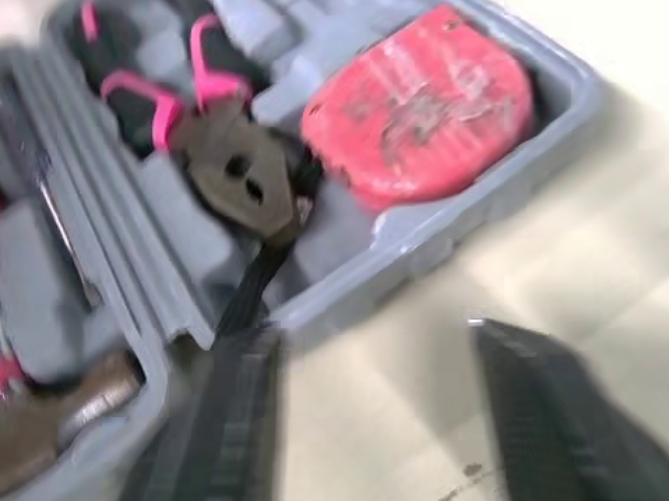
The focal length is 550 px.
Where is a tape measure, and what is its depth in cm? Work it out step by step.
Location: (416, 103)
Endpoints: (343, 178), (501, 47)
Span in the image = √((501 - 343)² + (178 - 47)²) = 205 px
True span ≈ 5.4 cm
Distance = focal length · true span / span in the image = 550 · 5.4 / 205 = 14.5 cm
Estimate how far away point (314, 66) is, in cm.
16.7
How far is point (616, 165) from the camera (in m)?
0.132
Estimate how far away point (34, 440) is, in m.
0.146
